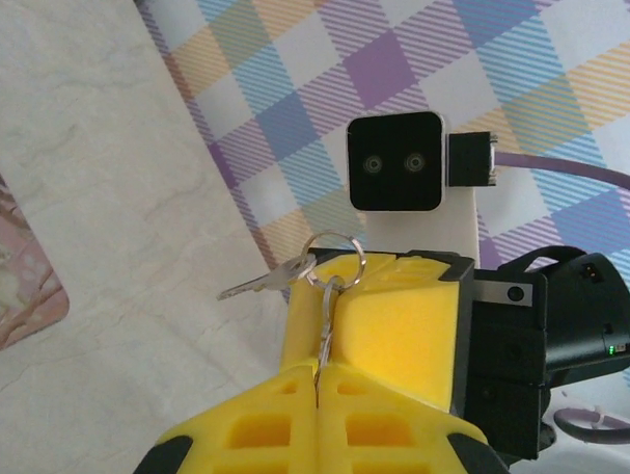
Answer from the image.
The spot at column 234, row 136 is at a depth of 72.6 cm.
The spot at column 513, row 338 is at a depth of 15.2 cm.
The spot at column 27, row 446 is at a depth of 29.6 cm.
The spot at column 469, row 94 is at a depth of 59.9 cm.
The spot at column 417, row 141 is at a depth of 16.9 cm.
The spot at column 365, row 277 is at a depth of 11.4 cm.
